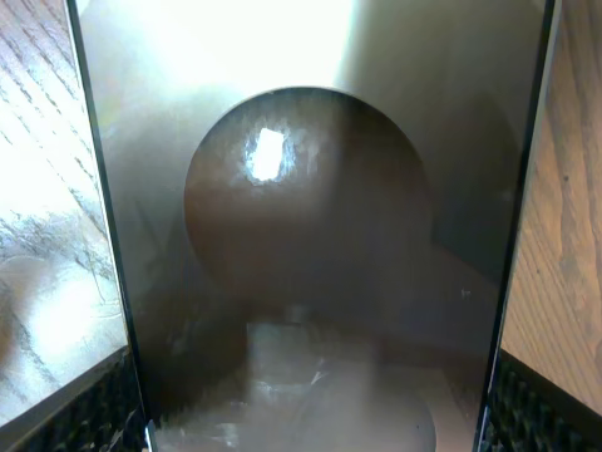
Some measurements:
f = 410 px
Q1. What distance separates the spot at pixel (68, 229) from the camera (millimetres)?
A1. 177

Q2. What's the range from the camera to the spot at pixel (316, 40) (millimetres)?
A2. 77

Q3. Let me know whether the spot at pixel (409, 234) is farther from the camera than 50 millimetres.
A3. yep

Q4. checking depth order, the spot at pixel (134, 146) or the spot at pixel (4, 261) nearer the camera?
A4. spot at pixel (134, 146)

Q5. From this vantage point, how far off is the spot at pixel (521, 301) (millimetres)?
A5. 229

